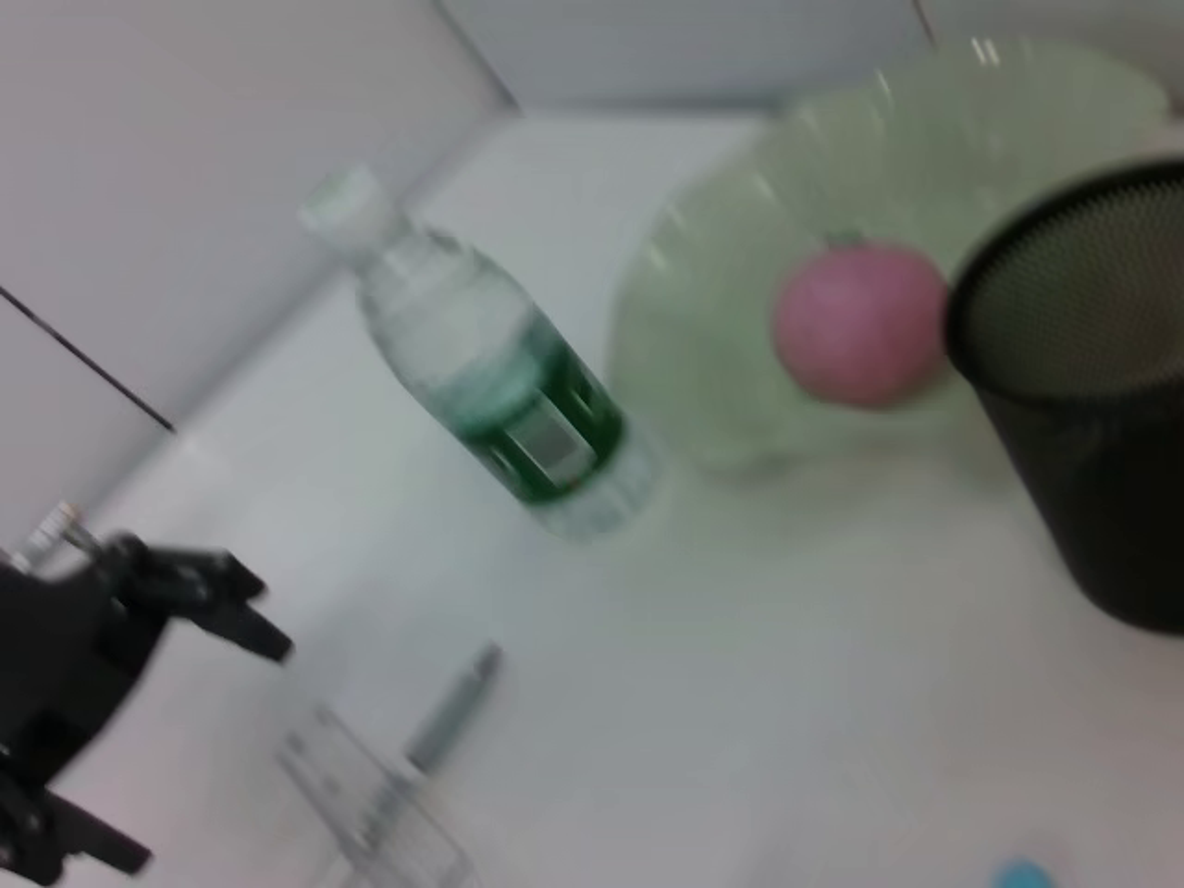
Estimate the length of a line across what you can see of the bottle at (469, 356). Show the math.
Physical span ≈ 5.7 cm
Edge pixels: (418, 402), (532, 301)
Apparent span = √((532 - 418)² + (402 - 301)²) = 152 px
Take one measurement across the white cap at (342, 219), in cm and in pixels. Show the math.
Physical span ≈ 2.6 cm
Edge pixels: (320, 235), (383, 190)
Apparent span = √((383 - 320)² + (235 - 190)²) = 77 px
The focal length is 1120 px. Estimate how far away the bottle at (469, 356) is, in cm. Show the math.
Depth = focal length · physical span / apparent span = 1120 · 5.7 / 152 = 42.0 cm
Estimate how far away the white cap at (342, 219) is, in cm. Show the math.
Depth = focal length · physical span / apparent span = 1120 · 2.6 / 77 = 37.8 cm
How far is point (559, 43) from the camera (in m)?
0.74
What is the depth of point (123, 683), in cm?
37.9
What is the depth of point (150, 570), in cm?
39.3
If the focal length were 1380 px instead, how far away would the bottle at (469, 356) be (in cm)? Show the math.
Depth = focal length · physical span / apparent span = 1380 · 5.7 / 152 = 51.8 cm
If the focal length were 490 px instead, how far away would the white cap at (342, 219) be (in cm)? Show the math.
Depth = focal length · physical span / apparent span = 490 · 2.6 / 77 = 16.5 cm
